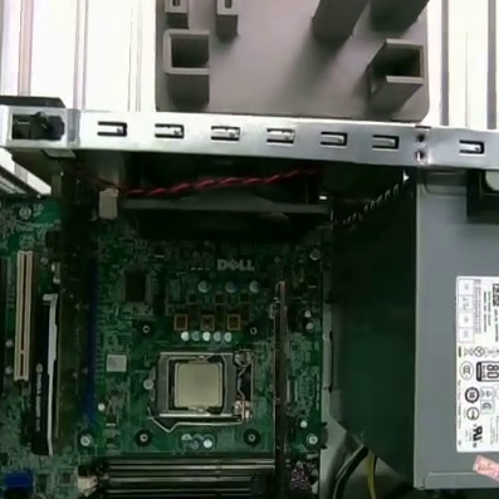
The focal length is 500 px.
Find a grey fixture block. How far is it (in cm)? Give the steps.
Position in the image: (339, 10)
Edge pixels: (313, 16), (360, 16)
Apparent span = 360 − 313 = 47 px
Actual span ≈ 3.3 cm
Distance from the camera = focal length × actual span ÷ apparent span = 500 × 3.3 ÷ 47 = 35.1 cm
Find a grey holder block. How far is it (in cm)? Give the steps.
Position in the image: (395, 73)
Edge pixels: (395, 40), (395, 109)
Apparent span = 109 − 40 = 69 px
Actual span ≈ 4.8 cm
Distance from the camera = focal length × actual span ÷ apparent span = 500 × 4.8 ÷ 69 = 34.8 cm
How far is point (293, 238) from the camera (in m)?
0.295
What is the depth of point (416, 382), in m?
0.218
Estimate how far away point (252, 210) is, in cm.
21.2
